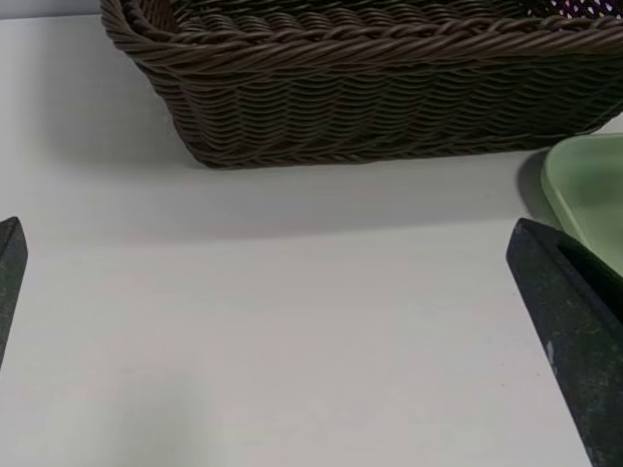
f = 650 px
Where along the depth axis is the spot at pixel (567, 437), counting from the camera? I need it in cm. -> Around 27.3 cm.
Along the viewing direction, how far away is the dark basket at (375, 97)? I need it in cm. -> Around 30.4 cm.
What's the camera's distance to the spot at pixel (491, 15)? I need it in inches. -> Around 17.4 in.
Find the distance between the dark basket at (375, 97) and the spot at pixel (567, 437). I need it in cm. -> Around 16.3 cm.
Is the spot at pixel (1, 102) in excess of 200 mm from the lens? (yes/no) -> Yes.
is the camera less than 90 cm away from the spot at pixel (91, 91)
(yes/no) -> Yes.
